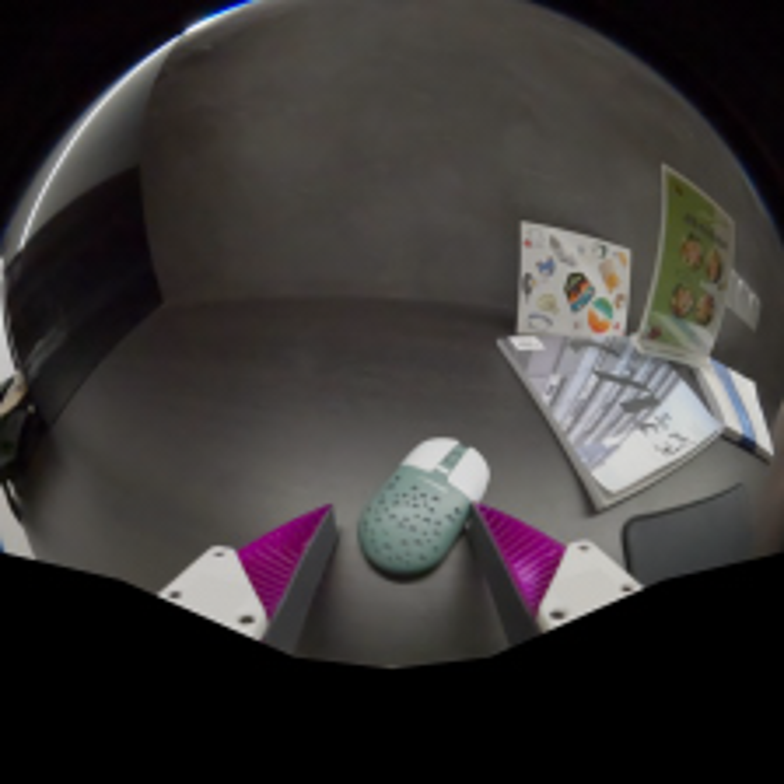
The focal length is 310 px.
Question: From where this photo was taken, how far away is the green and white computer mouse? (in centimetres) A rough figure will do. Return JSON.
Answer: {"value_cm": 16}

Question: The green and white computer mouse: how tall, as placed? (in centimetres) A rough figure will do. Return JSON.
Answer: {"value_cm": 5}

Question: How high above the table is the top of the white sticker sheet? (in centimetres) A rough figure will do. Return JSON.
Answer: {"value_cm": 14}

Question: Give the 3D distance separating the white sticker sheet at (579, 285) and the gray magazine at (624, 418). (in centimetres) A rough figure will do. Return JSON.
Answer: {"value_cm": 21}

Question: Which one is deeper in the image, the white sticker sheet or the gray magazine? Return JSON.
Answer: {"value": "white sticker sheet"}

